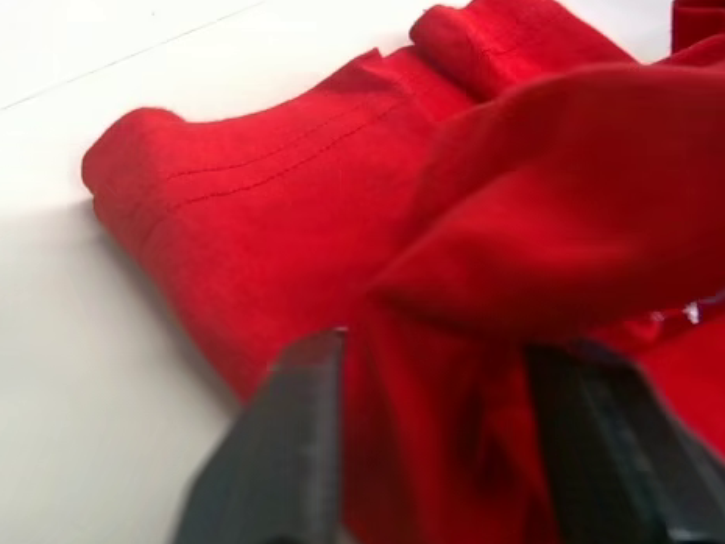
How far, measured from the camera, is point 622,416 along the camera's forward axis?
6.5 centimetres

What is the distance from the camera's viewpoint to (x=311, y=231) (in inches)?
5.47

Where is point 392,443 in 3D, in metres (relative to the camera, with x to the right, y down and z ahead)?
(0.004, 0.025, 0.087)

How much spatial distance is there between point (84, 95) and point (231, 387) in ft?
0.340

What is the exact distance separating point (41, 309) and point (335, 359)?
0.258 feet

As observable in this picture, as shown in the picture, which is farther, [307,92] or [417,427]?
[307,92]

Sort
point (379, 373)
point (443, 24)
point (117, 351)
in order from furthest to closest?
point (443, 24), point (117, 351), point (379, 373)

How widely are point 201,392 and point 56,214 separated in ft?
0.197

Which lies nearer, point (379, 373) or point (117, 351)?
point (379, 373)

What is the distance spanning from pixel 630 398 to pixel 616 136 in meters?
0.032

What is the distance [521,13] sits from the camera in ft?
0.597

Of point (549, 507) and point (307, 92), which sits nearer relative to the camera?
point (549, 507)

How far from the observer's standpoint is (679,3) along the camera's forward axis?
19.0 centimetres

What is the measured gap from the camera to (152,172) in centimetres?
13.3

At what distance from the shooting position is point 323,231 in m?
0.139

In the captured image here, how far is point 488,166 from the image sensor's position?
9.1 centimetres

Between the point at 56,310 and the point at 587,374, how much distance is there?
10.6 centimetres

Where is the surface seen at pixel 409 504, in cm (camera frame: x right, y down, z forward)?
(0.7, 3.3, 8.5)

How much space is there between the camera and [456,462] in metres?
0.086

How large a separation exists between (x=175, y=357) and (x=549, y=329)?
77 mm

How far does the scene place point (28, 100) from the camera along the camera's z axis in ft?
0.545

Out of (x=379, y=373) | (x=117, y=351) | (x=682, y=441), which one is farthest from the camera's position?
(x=117, y=351)

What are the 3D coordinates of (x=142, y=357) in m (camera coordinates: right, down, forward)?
(-0.044, 0.017, 0.122)
